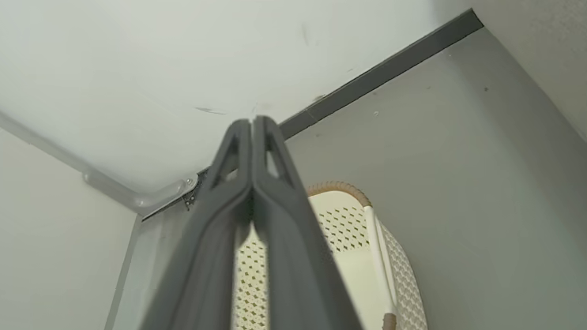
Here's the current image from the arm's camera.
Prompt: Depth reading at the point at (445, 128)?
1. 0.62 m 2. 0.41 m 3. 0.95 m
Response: 1

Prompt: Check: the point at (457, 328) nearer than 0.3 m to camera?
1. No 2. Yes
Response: 1

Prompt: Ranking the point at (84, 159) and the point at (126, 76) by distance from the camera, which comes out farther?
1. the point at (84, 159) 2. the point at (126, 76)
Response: 1

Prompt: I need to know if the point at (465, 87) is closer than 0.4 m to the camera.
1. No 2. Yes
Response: 1

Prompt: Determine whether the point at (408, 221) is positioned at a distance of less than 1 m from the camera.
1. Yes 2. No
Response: 1

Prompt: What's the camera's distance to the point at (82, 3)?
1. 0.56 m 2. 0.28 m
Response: 1

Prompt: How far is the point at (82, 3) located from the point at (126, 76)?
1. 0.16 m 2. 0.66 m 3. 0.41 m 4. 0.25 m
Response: 1

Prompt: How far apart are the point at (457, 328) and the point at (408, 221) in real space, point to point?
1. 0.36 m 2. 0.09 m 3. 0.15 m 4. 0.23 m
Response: 3

